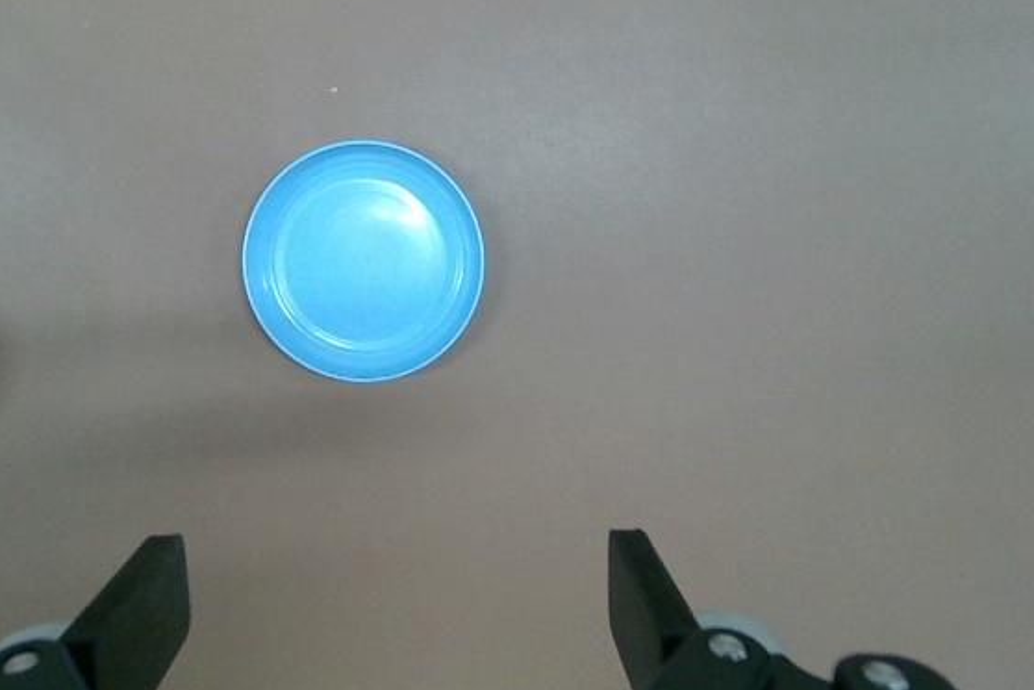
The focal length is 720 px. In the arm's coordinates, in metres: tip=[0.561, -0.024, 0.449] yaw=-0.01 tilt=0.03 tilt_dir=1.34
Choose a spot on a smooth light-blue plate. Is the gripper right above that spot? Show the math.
Smooth light-blue plate: at (364, 258)
Where the gripper would land: (423, 310)
Offset right in the image: about -0.049 m
Offset up in the image: about 0.044 m
Image right, in the arm's axes = (cos(yaw), sin(yaw)) = (cos(-0.01), sin(-0.01)) = (1.000, -0.010)
Image up, in the arm's axes = (-sin(yaw), cos(yaw)) = (0.010, 1.000)
Move = offset right * image right + offset up * image up = -0.049 * (1.000, -0.010) + 0.044 * (0.010, 1.000) = (-0.049, 0.044) m
Target = tip + move = (0.561, -0.024) + (-0.049, 0.044) = (0.512, 0.020) m
Distance to move = sqrt((-0.049)^2 + 0.044^2) = 0.066 m
Lined up (within 0.02 m)? 0.066 >= 0.02, so no
